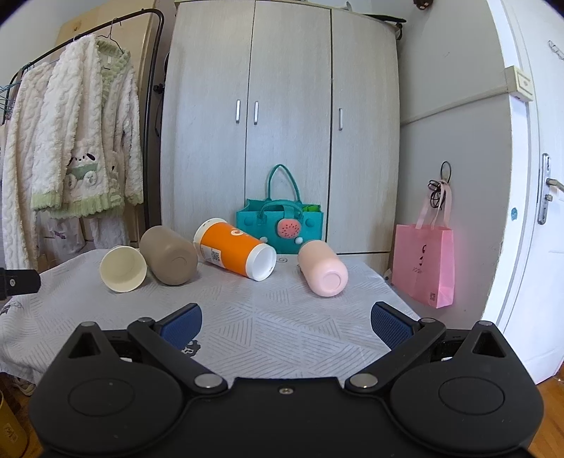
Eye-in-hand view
Input: If I drew a straight line from the teal bag located at (282,226) to pixel (300,42), how long would it be? Roughly is fine.
Output: 797 mm.
Input: Work out how far the pink bag located at (423,261) is from the camera's viewpoint. Roughly is fine.
Output: 819 mm.
Input: From where the camera is, is the teal bag located at (282,226) the more distant one compared to pixel (79,244)? Return a boolean.
Output: False
Input: 1900 mm — is the grey wardrobe located at (282,123) closer than that to the camera? Return a boolean.
Output: True
Input: Is pixel (459,290) set back farther from the camera than pixel (375,169)? Return a boolean.
Output: False
